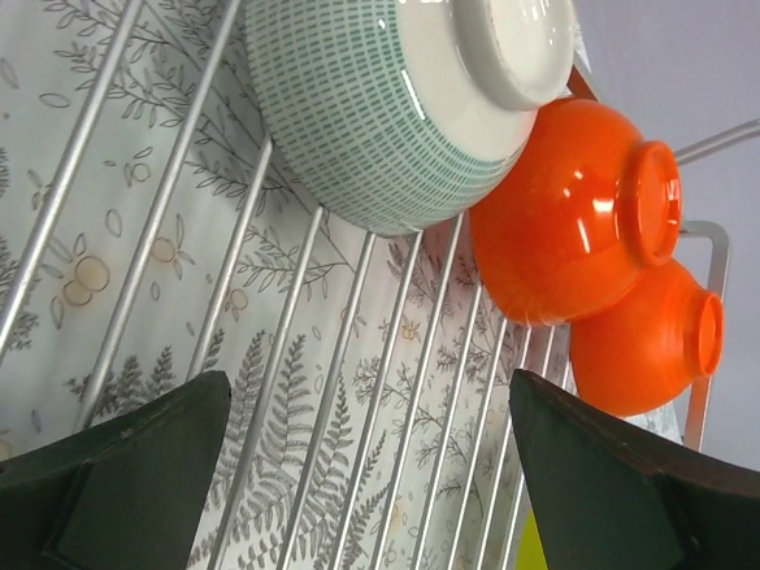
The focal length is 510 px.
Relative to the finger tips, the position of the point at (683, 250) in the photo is higher.
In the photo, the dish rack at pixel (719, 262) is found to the right of the gripper.
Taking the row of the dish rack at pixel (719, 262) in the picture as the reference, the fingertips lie below it.
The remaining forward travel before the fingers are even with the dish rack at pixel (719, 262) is 0.156 metres.
